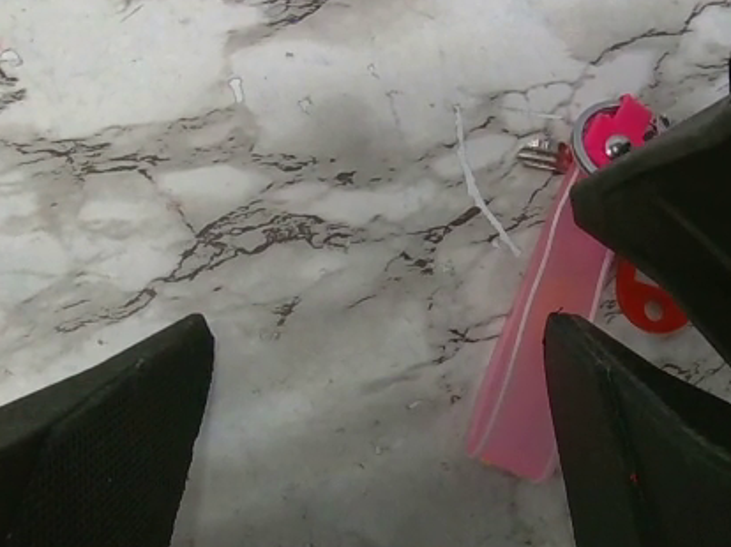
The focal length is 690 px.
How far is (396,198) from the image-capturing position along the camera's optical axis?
0.17 meters

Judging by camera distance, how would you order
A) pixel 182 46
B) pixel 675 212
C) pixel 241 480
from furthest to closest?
pixel 182 46 → pixel 241 480 → pixel 675 212

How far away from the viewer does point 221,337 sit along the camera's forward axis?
158mm

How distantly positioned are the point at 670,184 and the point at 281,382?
0.300 ft

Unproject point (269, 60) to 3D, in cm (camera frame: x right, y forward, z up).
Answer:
(-2.4, 17.6, 5.4)

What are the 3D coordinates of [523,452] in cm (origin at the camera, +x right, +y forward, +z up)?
(3.6, 15.7, -4.1)

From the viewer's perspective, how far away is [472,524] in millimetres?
156

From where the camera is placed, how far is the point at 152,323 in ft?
0.51

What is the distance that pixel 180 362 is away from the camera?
13.1 centimetres

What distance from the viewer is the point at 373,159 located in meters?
0.17

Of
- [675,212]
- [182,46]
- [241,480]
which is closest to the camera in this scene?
[675,212]

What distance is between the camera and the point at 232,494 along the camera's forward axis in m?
0.15

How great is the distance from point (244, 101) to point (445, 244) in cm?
6.1

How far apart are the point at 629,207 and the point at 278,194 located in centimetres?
8.1

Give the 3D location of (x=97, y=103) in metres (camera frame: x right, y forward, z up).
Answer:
(-0.063, 0.166, 0.040)

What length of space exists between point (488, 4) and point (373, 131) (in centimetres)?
5.4

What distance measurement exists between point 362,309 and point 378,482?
39mm

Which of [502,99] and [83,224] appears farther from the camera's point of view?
[502,99]

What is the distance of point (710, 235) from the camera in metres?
0.12

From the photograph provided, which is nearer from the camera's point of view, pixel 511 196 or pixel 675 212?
pixel 675 212

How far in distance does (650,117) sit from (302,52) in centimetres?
9.6

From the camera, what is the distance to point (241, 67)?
0.571 ft

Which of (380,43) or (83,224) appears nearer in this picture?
(83,224)
